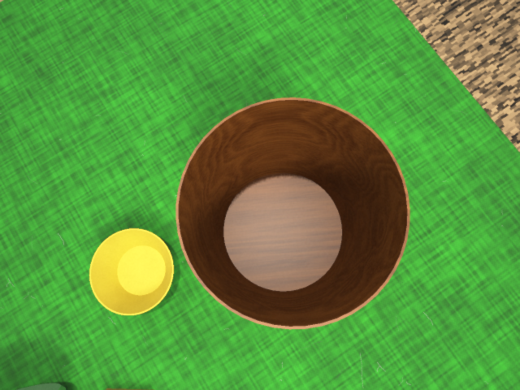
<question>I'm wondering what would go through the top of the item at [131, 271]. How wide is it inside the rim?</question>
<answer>7.8 centimeters</answer>
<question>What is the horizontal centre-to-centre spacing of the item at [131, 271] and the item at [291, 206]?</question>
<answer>15.0 centimeters</answer>
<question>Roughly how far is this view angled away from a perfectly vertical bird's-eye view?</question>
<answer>10 degrees</answer>
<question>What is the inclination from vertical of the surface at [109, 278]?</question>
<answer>29 degrees</answer>
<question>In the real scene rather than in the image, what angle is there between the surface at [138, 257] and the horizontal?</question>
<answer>0 degrees</answer>
